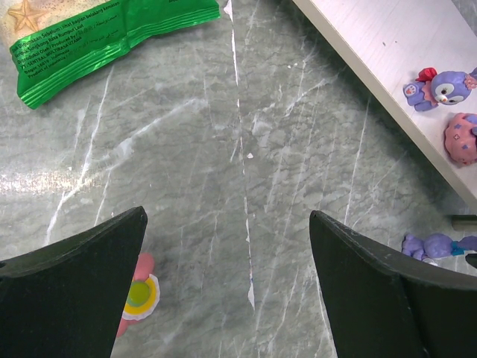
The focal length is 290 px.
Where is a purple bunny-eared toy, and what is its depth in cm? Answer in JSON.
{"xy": [437, 246], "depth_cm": 33.3}
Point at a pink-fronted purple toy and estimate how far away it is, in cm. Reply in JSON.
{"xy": [460, 138], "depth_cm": 31.2}
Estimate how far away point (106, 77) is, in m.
0.256
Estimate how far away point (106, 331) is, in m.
0.108
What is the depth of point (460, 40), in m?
0.373
